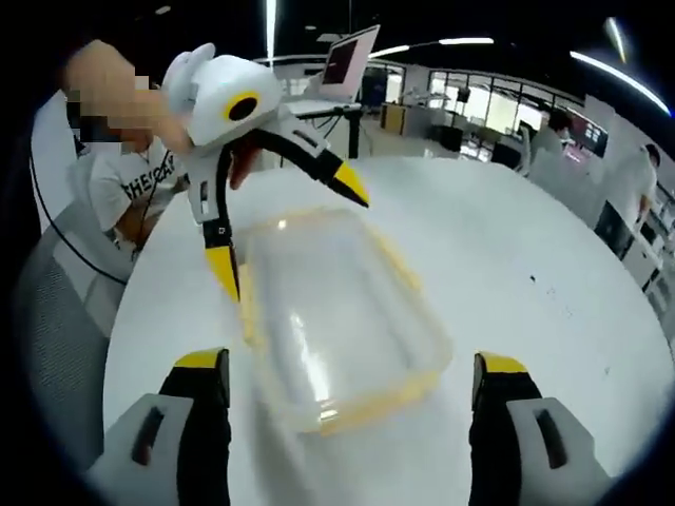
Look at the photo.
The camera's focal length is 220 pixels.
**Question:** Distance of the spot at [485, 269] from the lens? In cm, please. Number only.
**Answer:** 25.8

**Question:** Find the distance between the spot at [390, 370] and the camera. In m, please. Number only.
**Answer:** 0.167

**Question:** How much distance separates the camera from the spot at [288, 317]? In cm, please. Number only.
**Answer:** 20.3

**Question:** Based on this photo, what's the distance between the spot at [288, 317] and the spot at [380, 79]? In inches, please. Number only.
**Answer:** 236.1

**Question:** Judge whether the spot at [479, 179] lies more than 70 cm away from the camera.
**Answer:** Nope.

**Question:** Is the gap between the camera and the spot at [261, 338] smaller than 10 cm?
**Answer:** Nope.

